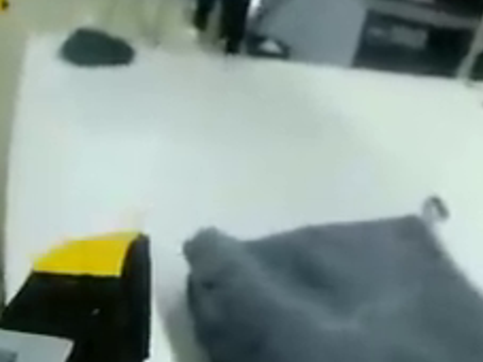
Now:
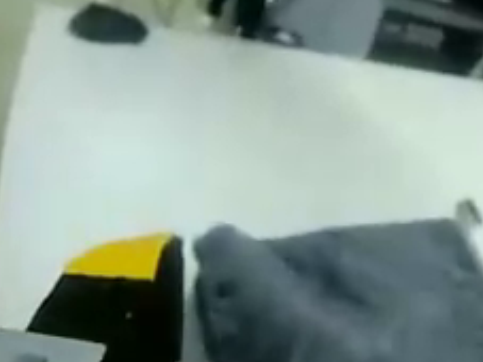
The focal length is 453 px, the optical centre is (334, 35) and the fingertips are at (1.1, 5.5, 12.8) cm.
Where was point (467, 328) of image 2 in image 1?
[431, 310]
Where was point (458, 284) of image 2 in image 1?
[425, 271]
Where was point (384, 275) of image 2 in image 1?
[355, 266]
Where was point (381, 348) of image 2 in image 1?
[351, 330]
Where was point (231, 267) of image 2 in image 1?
[216, 265]
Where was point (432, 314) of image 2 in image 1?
[399, 298]
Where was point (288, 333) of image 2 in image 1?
[267, 320]
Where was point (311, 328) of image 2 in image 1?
[288, 315]
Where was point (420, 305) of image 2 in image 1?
[388, 291]
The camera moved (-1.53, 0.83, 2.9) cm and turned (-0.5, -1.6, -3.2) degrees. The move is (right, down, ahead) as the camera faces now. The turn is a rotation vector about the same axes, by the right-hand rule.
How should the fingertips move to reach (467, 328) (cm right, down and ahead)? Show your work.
Same point in image 1: (431, 310)
Lens distortion: too large to triangulate
Depth by eye: about 19.9 cm
Right of the camera: about 7.2 cm
Down from the camera: about 15.8 cm
From the fingertips = (right, down, depth) - fingertips = (7.2, 15.8, 19.9) - (1.1, 5.5, 12.8) = (6.1, 10.3, 7.1) cm
Would closing now pinch that exact spot? no
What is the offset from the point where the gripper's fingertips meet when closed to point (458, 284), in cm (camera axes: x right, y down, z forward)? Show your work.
Same point in image 1: (425, 271)
Lens distortion: too large to triangulate
Depth by eye: about 22.4 cm
Right of the camera: about 7.1 cm
Down from the camera: about 14.2 cm
From the fingertips = (right, down, depth) - fingertips = (7.1, 14.2, 22.4) - (1.1, 5.5, 12.8) = (6.0, 8.7, 9.6) cm
Would closing now pinch that exact spot? no
